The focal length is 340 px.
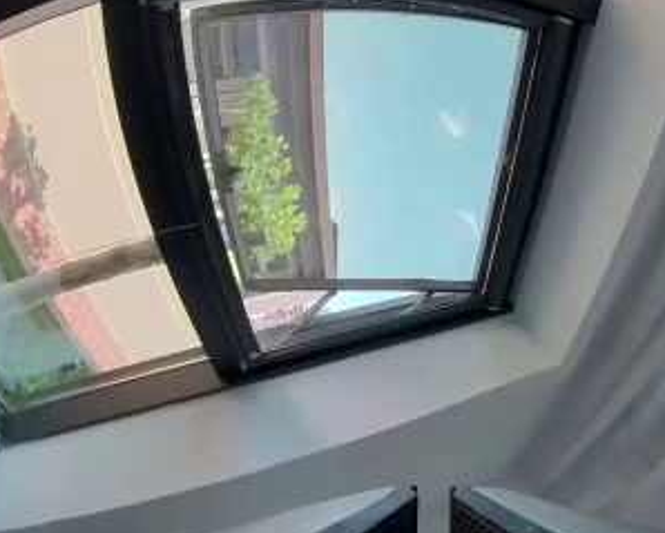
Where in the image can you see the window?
(349, 161)

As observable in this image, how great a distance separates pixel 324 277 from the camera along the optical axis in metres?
1.093

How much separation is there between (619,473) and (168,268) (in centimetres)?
145.2

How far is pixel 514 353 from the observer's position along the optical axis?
83.1cm

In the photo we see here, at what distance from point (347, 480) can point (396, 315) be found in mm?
482

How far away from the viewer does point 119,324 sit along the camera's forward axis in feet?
2.881

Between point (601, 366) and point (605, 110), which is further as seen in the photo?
point (601, 366)

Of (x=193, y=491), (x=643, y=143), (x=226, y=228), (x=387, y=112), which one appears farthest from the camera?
(x=226, y=228)

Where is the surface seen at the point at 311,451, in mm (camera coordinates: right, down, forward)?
(-62, 392, 673)

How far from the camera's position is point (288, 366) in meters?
0.878

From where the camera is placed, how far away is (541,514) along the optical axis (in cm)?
6.4

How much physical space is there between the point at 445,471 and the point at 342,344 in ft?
2.035

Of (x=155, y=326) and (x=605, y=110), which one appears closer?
(x=605, y=110)

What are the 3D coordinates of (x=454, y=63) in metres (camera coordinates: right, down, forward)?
(0.253, -0.486, 0.719)

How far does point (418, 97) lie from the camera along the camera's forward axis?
773 millimetres

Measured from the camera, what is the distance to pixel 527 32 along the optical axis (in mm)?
601

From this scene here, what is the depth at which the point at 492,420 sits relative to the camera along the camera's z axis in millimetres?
867

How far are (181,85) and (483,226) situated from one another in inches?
31.96
